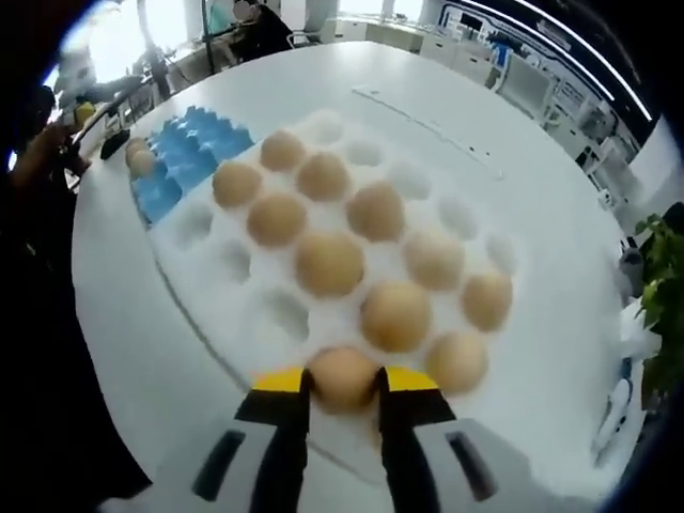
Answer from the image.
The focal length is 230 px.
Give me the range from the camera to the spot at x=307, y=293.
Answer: 136 millimetres
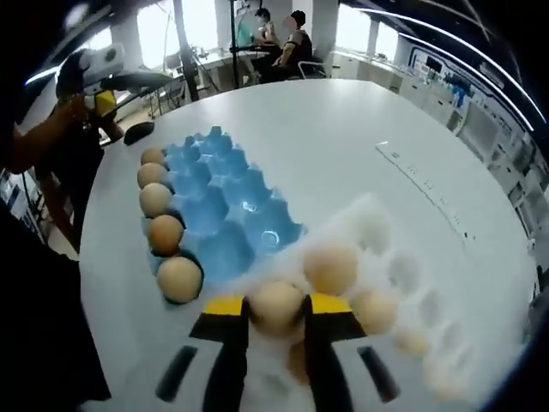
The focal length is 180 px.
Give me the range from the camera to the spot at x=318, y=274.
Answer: 126 millimetres
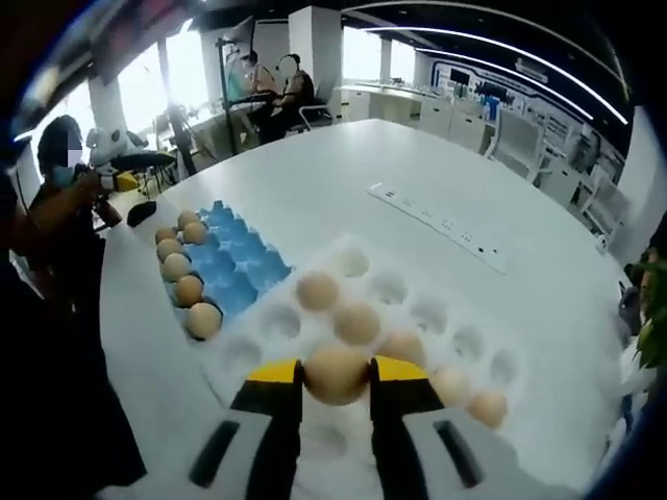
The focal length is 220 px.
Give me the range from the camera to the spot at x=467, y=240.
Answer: 325 millimetres
